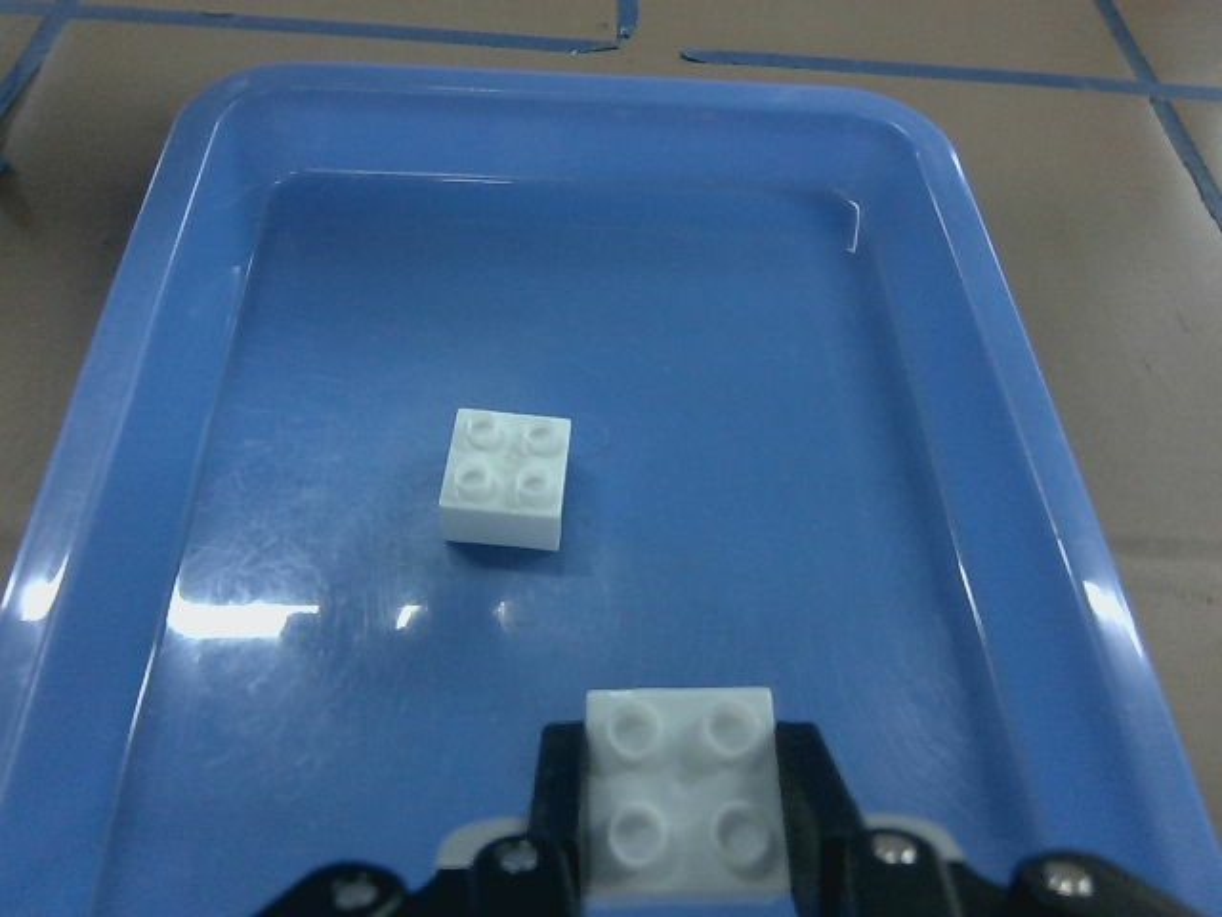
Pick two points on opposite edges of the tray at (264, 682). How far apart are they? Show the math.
True size ≈ 26.3 cm
Edge pixels: (42, 490), (1080, 488)
Apparent size = √((1080 - 42)² + (490 - 488)²) = 1038 px
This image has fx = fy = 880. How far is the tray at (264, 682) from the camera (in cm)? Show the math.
Depth = focal length × true size / apparent size = 880 × 26.3 / 1038 = 22.3 cm
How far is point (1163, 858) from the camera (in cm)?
18.4
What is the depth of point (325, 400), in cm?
26.8
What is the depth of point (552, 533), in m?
0.236
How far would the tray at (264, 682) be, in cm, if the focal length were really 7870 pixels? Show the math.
Depth = focal length × true size / apparent size = 7870 × 26.3 / 1038 = 199.4 cm
